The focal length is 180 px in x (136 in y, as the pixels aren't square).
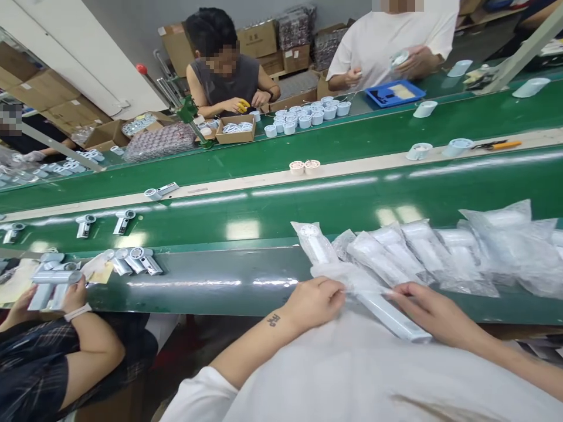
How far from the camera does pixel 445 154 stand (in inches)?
31.13

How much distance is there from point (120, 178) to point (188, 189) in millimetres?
665

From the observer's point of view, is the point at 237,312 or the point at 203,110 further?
the point at 203,110

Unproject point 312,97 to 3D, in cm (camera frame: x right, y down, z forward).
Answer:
(25.5, -130.7, 170.5)

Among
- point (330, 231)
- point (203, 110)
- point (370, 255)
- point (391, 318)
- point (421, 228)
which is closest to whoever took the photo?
point (391, 318)

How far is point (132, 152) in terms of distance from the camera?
964 mm

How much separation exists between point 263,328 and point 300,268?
12.09 inches

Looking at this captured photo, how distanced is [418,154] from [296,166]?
0.413 metres

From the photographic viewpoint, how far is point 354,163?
0.786 m

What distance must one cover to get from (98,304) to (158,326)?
0.884 feet

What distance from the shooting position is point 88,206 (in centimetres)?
84.7

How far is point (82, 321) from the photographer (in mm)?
469

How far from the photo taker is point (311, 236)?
59.1 centimetres

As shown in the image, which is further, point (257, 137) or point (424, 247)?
point (257, 137)

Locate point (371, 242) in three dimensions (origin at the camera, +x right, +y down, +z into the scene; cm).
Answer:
(23.2, 11.1, 55.1)

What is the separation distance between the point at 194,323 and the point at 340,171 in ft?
4.726

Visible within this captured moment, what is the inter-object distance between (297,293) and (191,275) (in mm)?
448

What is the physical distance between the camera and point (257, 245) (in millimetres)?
654

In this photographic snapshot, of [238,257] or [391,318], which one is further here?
[238,257]

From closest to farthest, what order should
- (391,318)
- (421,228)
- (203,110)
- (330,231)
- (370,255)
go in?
1. (391,318)
2. (370,255)
3. (421,228)
4. (330,231)
5. (203,110)

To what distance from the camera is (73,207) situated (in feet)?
2.861

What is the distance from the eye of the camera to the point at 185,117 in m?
0.766

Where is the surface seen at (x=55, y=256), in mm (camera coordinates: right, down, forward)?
(-1048, 284, 668)
